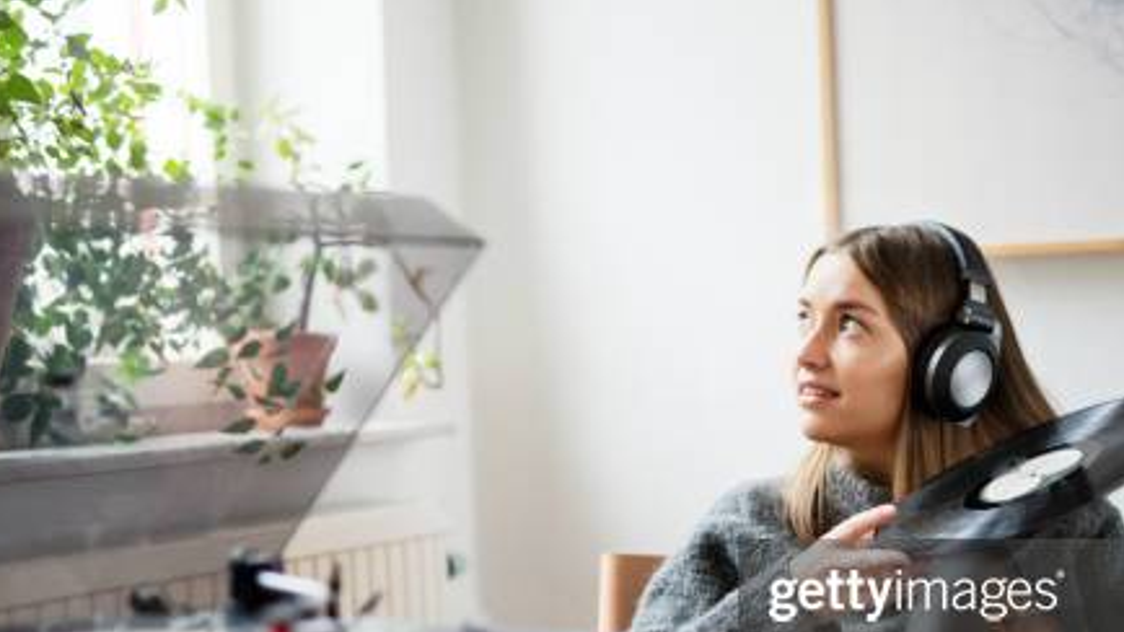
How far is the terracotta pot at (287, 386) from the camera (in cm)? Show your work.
Edges: (280, 332), (280, 431)
True size: about 6.5 cm
Size in the image = 431 - 332 = 99 px
Focal length: about 1770 px
Distance from the camera = focal length * true size / size in the image = 1770 * 6.5 / 99 = 116.2 cm
